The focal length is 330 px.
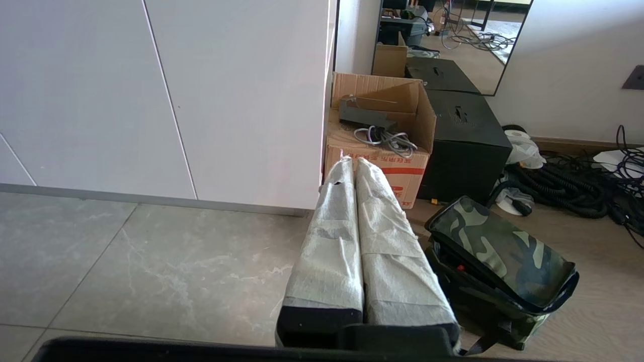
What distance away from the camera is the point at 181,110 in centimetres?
74.8

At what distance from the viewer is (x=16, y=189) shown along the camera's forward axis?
1081mm

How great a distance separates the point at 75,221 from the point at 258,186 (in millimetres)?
609

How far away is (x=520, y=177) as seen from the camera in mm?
1190

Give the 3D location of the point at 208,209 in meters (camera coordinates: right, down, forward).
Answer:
(-0.379, 0.080, 1.059)

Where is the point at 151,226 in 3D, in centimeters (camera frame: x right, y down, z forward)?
(-52.6, 12.7, 98.6)

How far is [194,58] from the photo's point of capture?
0.665 m

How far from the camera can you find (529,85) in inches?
49.41

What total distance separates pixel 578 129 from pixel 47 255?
76.90 inches

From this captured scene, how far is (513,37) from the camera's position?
1.134 m

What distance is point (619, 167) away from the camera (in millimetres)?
1234

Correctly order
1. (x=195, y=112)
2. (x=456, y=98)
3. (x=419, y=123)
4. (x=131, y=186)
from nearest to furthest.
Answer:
(x=195, y=112)
(x=131, y=186)
(x=419, y=123)
(x=456, y=98)

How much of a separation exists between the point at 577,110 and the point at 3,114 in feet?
6.232

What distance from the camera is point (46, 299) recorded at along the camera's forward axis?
2.607ft

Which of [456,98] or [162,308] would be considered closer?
[162,308]

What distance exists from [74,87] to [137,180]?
0.913 ft

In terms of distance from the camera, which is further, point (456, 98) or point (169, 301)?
point (456, 98)

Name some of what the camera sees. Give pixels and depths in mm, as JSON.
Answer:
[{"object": "bag", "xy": [502, 256], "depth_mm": 756}]
